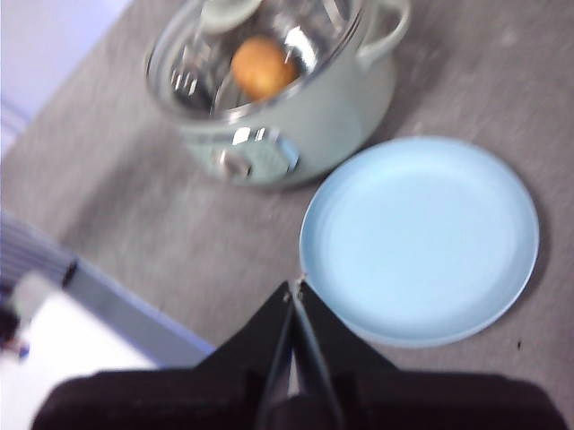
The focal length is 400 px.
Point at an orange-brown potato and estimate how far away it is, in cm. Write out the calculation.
Position in the image: (262, 69)
Opposite edges: (241, 89), (281, 49)
Size in pixels = sqrt((281 - 241)**2 + (89 - 49)**2) = 57 px
Real size ~ 5.8 cm
Depth = focal length * real size / size in pixels = 400 * 5.8 / 57 = 40.7 cm
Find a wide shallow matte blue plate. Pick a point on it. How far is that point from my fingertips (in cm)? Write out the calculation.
Where the fingertips would meet: pixel (293, 291), depth ~ 13.4 cm
Wide shallow matte blue plate: pixel (419, 242), depth ~ 36.9 cm
Forward = object depth - fingertip depth = 36.9 - 13.4 = 23.5 cm
Right of the fingertips ~ 11.4 cm
Down from the fingertips ~ 0.0 cm
Total distance = sqrt(forward**2 + right**2 + down**2) = sqrt(23.5**2 + 11.4**2 + 0.0**2) = 26.1 cm
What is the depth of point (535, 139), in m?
0.38
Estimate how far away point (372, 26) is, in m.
0.35
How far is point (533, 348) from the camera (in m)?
0.30
